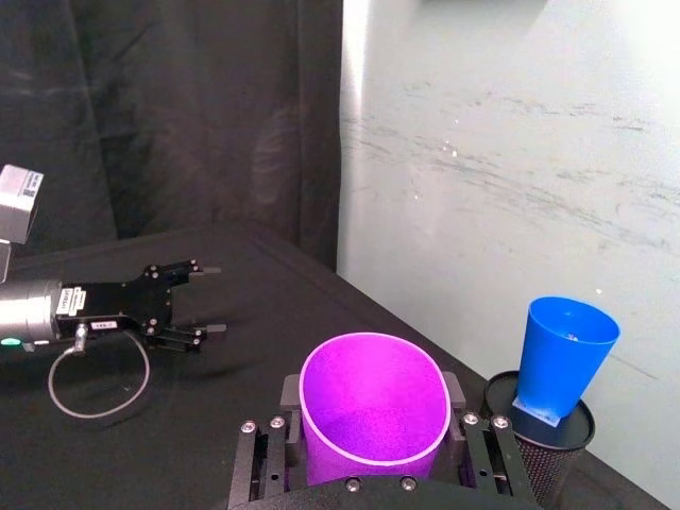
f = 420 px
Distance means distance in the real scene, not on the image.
If I drew a straight line from the spot at pixel x=252, y=456 to the spot at pixel x=642, y=376, how long would it be?
27 inches

For this image, determine the depth of the spot at pixel x=187, y=196.
34 inches

Please report the distance between the lens and the spot at pixel x=616, y=330.
12 inches

Determine whether the spot at pixel x=642, y=376 or the spot at pixel x=252, y=456 is closer to the camera.
the spot at pixel x=252, y=456

Of the two, the spot at pixel x=241, y=62 and the spot at pixel x=254, y=279, which is closest to the camera?
the spot at pixel x=254, y=279

Less than 20 inches between the lens and the spot at pixel x=524, y=373? Return a boolean.
true

